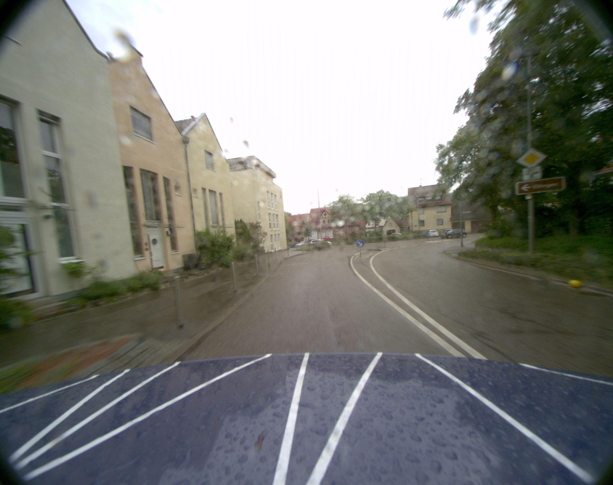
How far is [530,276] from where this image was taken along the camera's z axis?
7289 millimetres

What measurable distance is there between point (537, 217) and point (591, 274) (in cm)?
855

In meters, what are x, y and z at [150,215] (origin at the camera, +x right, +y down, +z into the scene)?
(-7.55, -1.41, 10.34)

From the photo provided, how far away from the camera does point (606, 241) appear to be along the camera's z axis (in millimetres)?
8243

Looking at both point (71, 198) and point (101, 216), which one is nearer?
point (71, 198)

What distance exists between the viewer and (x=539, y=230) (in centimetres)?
1199

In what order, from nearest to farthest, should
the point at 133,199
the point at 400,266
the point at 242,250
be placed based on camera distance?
the point at 133,199 < the point at 400,266 < the point at 242,250

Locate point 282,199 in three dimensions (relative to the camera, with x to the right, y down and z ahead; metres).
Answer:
(-3.95, -7.02, 33.70)

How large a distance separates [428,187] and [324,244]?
40.3 metres

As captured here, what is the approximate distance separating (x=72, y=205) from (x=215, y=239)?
23.1 feet

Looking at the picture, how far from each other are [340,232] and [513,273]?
1996 inches

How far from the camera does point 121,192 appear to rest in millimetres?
7620

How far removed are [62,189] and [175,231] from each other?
220 inches

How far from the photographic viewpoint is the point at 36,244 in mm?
5462

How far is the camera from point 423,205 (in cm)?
4975

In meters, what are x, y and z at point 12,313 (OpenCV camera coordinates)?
(-5.92, 1.38, 4.32)

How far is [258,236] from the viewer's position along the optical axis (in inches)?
890

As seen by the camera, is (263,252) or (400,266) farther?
(263,252)

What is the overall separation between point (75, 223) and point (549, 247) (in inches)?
731

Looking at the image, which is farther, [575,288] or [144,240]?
[144,240]

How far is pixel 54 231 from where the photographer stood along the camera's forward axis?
5.94 m

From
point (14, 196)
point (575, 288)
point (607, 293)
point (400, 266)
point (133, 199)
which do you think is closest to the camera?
point (607, 293)

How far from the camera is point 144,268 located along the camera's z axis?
381 inches
